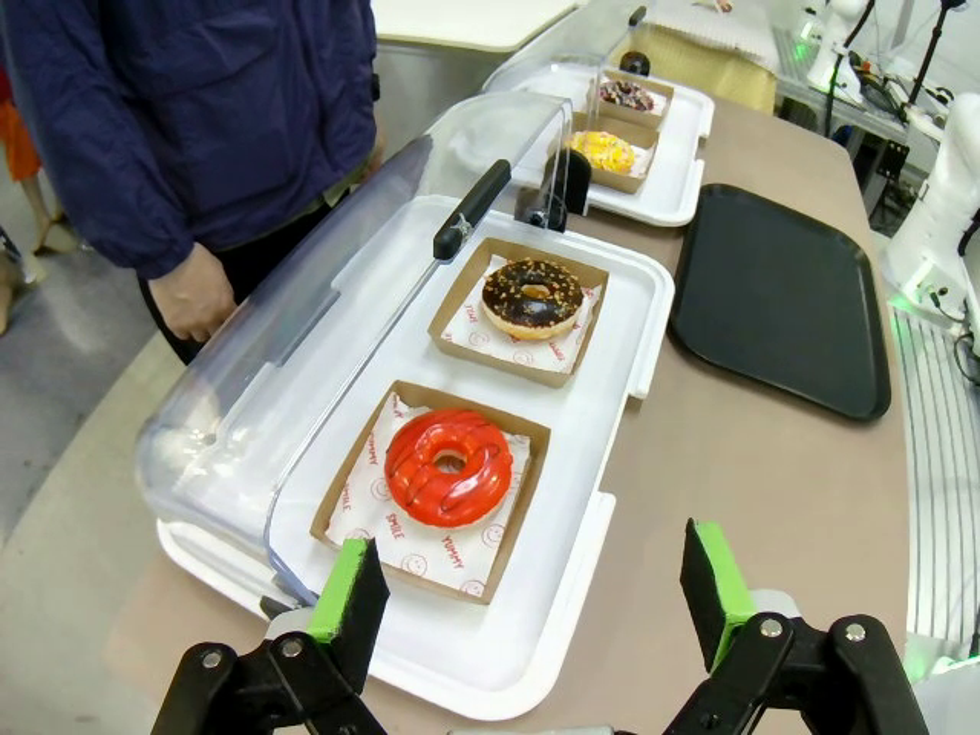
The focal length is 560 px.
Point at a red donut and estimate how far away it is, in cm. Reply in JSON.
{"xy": [440, 498], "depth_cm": 36.7}
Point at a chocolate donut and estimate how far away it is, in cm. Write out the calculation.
Pixel: (532, 297)
Edges: (483, 299), (582, 299)
Apparent size = 582 − 483 = 99 px
True size ≈ 9.2 cm
Depth = focal length × true size ÷ apparent size = 560 × 9.2 ÷ 99 = 52.0 cm
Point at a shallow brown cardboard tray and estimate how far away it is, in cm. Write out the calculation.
Pixel: (590, 276)
Edges: (451, 288), (591, 332)
Apparent size = √((591 − 451)² + (332 − 288)²) = 147 px
True size ≈ 13.7 cm
Depth = focal length × true size ÷ apparent size = 560 × 13.7 ÷ 147 = 52.2 cm
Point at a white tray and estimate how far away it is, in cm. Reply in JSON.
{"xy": [484, 662], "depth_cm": 33.1}
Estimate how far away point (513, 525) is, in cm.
38.8
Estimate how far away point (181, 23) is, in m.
0.40
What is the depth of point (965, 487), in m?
0.58
